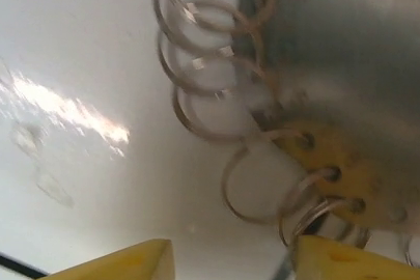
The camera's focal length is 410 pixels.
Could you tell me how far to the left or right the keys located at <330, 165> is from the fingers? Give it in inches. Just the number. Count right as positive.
+0.9
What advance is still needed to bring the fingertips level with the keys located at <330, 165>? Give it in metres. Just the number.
0.013
